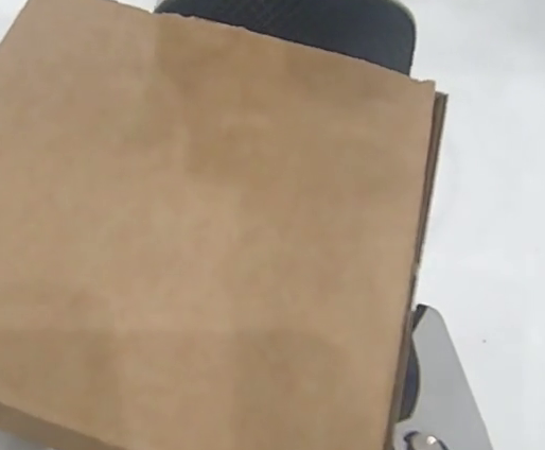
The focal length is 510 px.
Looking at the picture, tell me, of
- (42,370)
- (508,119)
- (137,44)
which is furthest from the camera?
(508,119)

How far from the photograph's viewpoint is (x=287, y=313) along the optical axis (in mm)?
76

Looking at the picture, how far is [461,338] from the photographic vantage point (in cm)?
17.2

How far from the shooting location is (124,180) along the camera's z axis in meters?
0.082

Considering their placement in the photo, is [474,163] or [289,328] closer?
[289,328]

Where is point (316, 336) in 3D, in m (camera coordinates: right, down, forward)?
(0.006, 0.016, 0.075)

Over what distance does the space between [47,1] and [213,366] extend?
7.9 cm

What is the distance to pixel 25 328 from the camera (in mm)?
66

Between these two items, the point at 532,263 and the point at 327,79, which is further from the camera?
the point at 532,263

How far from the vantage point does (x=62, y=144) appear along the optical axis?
85 millimetres

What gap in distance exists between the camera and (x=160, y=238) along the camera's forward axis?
3.06 inches

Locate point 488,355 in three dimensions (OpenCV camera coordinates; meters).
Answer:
(0.066, 0.041, 0.171)

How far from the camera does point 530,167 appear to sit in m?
0.211

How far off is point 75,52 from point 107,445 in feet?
0.236

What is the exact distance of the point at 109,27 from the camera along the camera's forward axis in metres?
0.097

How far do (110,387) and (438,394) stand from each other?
6.2 centimetres

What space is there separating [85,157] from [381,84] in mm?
55

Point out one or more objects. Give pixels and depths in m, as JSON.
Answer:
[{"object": "carton", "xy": [162, 248], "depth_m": 0.077}]
